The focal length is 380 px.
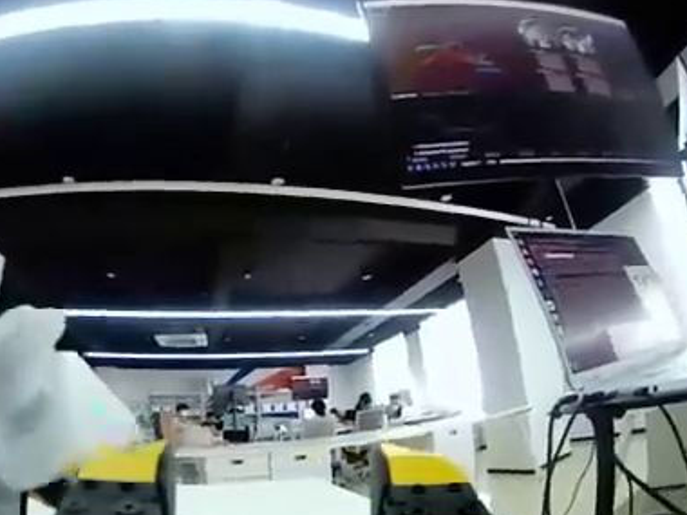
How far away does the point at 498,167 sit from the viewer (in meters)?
0.522

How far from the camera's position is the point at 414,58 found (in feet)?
1.803

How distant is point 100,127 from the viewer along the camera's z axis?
7.124ft

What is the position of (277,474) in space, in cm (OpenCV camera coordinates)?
(-37.0, 136.6, 209.1)

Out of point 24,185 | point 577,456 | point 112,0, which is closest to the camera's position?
point 112,0

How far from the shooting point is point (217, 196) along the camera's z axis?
10.105 feet

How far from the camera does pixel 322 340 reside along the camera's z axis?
19.259 feet

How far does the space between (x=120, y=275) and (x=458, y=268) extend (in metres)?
4.235

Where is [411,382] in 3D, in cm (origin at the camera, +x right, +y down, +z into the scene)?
(119.8, 206.7, 612.7)

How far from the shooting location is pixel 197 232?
344.7 centimetres

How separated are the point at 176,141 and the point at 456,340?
4729mm

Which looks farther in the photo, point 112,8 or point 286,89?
point 286,89

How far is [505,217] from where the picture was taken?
4086 mm

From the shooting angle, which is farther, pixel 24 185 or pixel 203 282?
pixel 203 282

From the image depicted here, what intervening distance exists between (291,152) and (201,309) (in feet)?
9.558

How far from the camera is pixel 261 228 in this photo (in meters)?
3.642

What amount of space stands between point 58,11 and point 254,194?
217.1 centimetres
